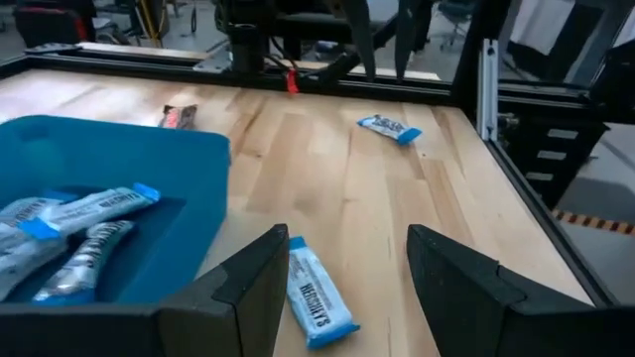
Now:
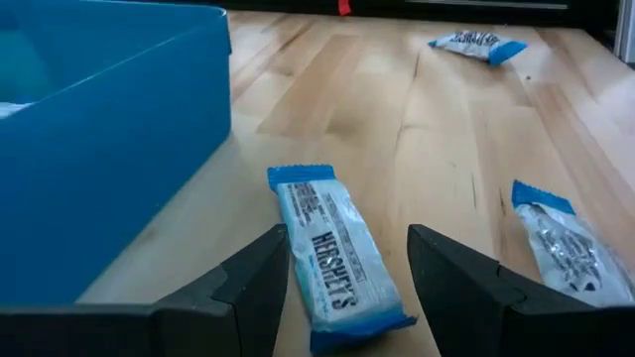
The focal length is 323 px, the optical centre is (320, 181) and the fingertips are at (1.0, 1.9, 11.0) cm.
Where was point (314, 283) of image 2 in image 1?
[305, 313]
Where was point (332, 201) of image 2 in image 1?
[308, 263]
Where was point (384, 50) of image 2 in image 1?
[326, 129]
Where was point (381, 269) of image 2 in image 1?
[340, 301]
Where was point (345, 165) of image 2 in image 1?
[310, 234]
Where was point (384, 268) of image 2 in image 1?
[341, 300]
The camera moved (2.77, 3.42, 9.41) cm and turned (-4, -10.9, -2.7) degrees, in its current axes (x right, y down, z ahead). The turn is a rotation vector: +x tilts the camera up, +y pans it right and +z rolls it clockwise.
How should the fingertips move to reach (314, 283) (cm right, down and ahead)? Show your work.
Match in image 1: (305, 313)
Lens distortion: small
With the camera's turn undone = (305, 313) rotated by (4, 10.9, 2.7) degrees = (361, 289)
Disparity in x = 361 − 314 = 47 px
Pixels from centre = 361 − 320 = 41 px
Depth = (focal length × move right − pixels from centre × move ahead) / disparity = (323 × 2.77 − 41 × 9.41) / 47 = (894.71 − 385.81) / 47 = 508.9 / 47 = 10.8 cm
Right of the camera = (x − centre x) × depth / focal length = (314 − 320) × 10.8 / 323 = -0.2 cm
Down from the camera = (y − centre y) × depth / focal length = (283 − 181) × 10.8 / 323 = 3.4 cm
From the fingertips = (right, down, depth) − fingertips = (-0.2, 3.4, 10.8) − (1.0, 1.9, 11.0) = (-1.2, 1.5, -0.2) cm
Is that point where the fingertips would close? maybe
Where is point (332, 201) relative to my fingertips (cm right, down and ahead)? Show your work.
Match in image 1: (308, 263)
Lens distortion: small
With the camera's turn undone = (308, 263) rotated by (4, 10.9, 2.7) degrees = (366, 241)
Disparity in y = 241 − 201 = 40 px
Pixels from centre = 241 − 181 = 60 px
Depth = (focal length × move down − pixels from centre × move ahead) / disparity = (323 × 3.42 − 60 × 9.41) / 40 = (1104.66 − 564.6) / 40 = 540.06 / 40 = 13.5 cm
Right of the camera = (x − centre x) × depth / focal length = (332 − 320) × 13.5 / 323 = 0.5 cm
Down from the camera = (y − centre y) × depth / focal length = (201 − 181) × 13.5 / 323 = 0.8 cm
From the fingertips = (right, down, depth) − fingertips = (0.5, 0.8, 13.5) − (1.0, 1.9, 11.0) = (-0.5, -1.1, 2.5) cm
Is that point where the fingertips would close? no
